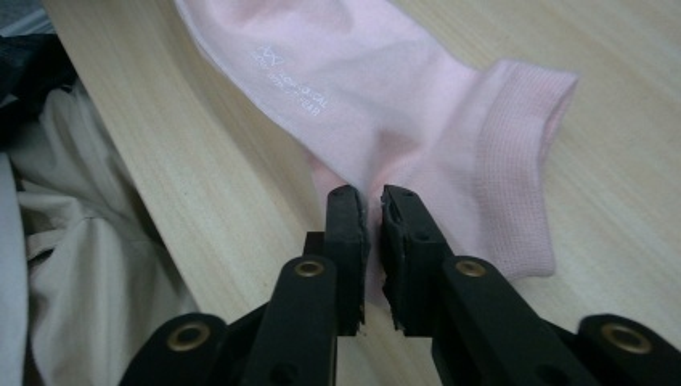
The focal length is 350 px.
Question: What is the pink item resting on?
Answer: The pink item is resting on a light wood-grain surface.

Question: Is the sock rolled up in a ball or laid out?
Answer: Laid out

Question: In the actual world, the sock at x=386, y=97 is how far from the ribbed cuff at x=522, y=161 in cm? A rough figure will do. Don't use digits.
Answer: five centimetres

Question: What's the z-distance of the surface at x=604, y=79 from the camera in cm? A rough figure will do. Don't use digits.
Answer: fourteen centimetres

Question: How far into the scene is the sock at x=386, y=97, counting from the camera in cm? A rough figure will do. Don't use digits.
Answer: eleven centimetres

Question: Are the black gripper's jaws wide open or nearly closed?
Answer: Nearly closed

